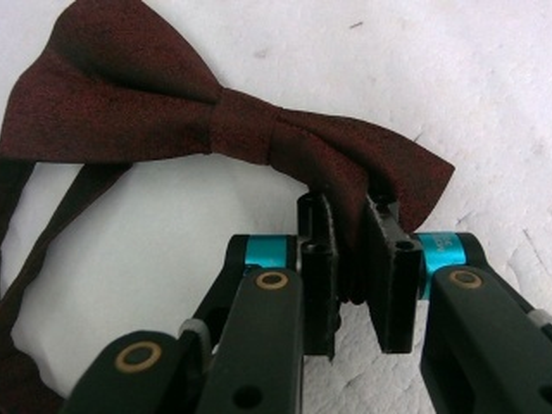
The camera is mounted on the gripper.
Question: Does the camera see the surface at (292, 283) at a greater distance than the surface at (306, 228)? (Y/N)
Answer: N

Question: Depth to the surface at (218, 306), please. [inches] No need to be exact. Say it as you would aloud.
Answer: three inches

Question: Looking at this photo, what's the depth of the surface at (107, 376) in inches? No need to be exact. Say it as you would aloud.
Answer: two inches

